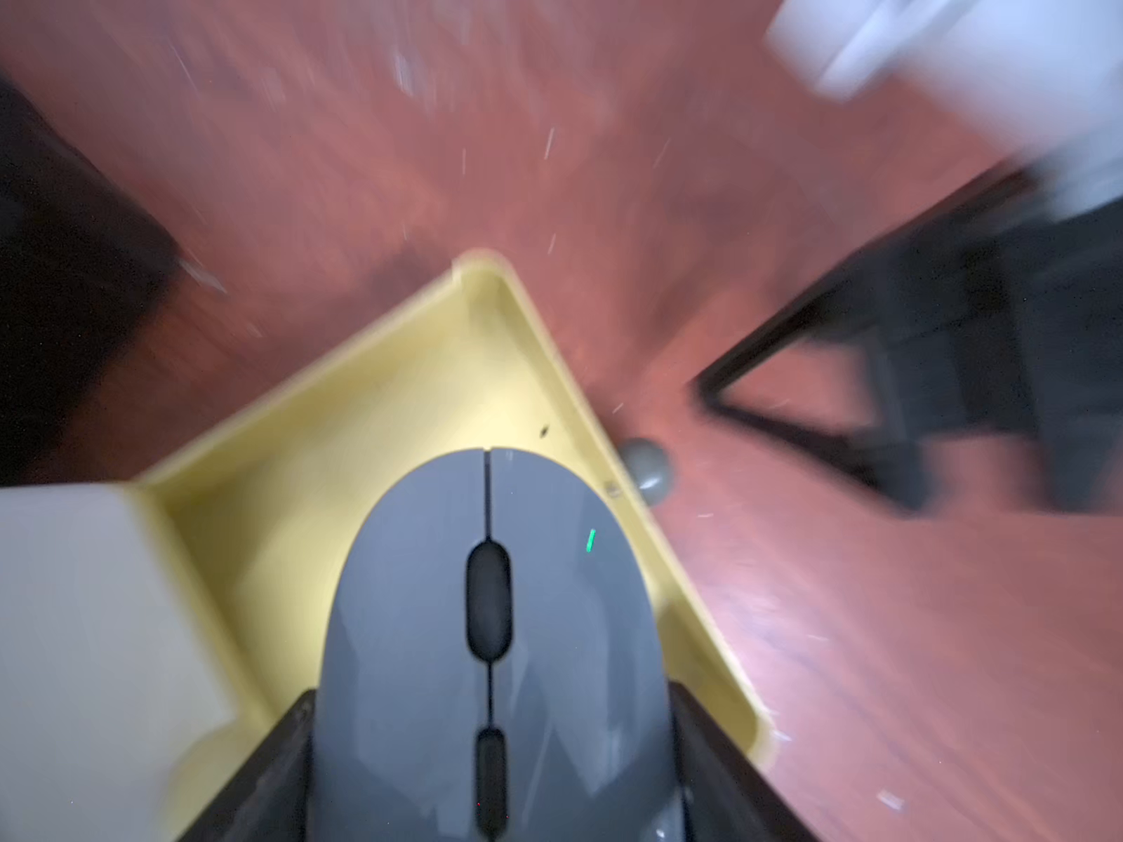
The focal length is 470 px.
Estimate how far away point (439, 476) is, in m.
0.085
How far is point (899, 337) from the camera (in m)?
0.120
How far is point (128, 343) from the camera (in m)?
0.249
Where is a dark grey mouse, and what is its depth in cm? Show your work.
Position in the image: (493, 726)
Endpoints: (326, 645), (659, 645)
Size in pixels = 659 − 326 = 333 px
True size ≈ 5.4 cm
Depth = focal length × true size / size in pixels = 470 × 5.4 / 333 = 7.6 cm
